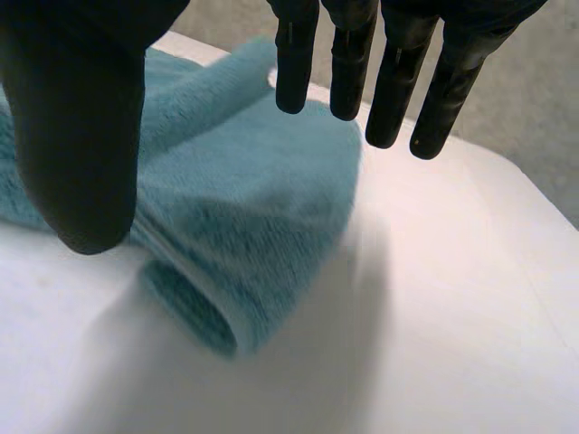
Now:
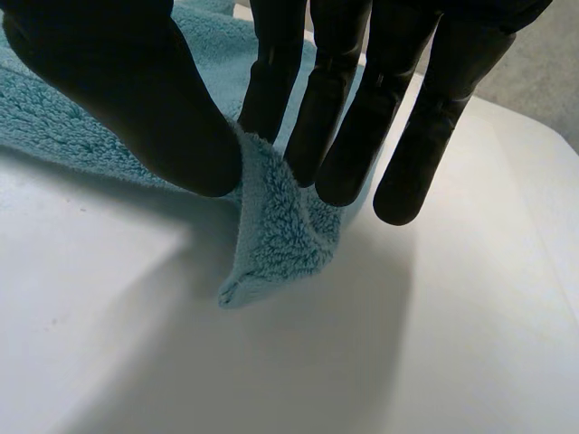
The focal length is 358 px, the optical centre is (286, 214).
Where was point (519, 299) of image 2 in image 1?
[524, 346]
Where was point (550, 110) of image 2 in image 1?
[505, 143]
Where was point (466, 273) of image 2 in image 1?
[473, 323]
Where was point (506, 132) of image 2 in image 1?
[472, 167]
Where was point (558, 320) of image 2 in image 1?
[560, 363]
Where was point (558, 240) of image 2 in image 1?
[541, 278]
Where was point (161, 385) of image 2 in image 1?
out of view
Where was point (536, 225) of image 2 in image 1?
[521, 265]
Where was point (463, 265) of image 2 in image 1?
[469, 315]
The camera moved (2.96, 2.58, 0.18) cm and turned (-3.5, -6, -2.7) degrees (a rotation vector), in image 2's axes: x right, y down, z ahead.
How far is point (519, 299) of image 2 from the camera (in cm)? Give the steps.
Same point in image 1: (524, 346)
Lens distortion: small
With the camera's turn undone = (524, 346) rotated by (3.5, 6, 2.7) degrees = (569, 343)
Parallax in x = 569 - 519 = 50 px
Pixels from centre = 569 - 286 = 283 px
Depth = (focal length · move right - pixels from centre · move ahead) / parallax = (358 · 2.96 - 283 · 0.18) / 50 = (1059.68 - 50.94) / 50 = 1008.74 / 50 = 20.2 cm
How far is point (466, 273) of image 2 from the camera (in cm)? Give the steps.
Same point in image 1: (473, 323)
Lens distortion: small
With the camera's turn undone = (473, 323) rotated by (3.5, 6, 2.7) degrees = (514, 315)
Parallax in x = 514 - 466 = 48 px
Pixels from centre = 514 - 286 = 228 px
Depth = (focal length · move right - pixels from centre · move ahead) / parallax = (358 · 2.96 - 228 · 0.18) / 48 = (1059.68 - 41.04) / 48 = 1018.64 / 48 = 21.2 cm
